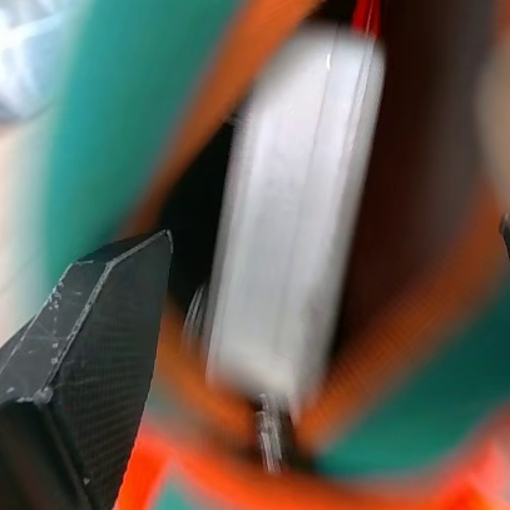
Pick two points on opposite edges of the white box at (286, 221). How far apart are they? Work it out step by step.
Real span ≈ 7.5 cm
Edges: (253, 395), (325, 26)
Span in the image = √((325 − 253)² + (395 − 26)²) = 376 px
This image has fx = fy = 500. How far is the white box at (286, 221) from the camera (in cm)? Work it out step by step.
Depth = focal length × real span / span in the image = 500 × 7.5 / 376 = 10.0 cm
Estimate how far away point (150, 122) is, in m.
0.080
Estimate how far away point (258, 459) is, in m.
0.104
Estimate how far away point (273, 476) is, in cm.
10.4
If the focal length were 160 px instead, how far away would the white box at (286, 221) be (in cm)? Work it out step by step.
Depth = focal length × real span / span in the image = 160 × 7.5 / 376 = 3.2 cm
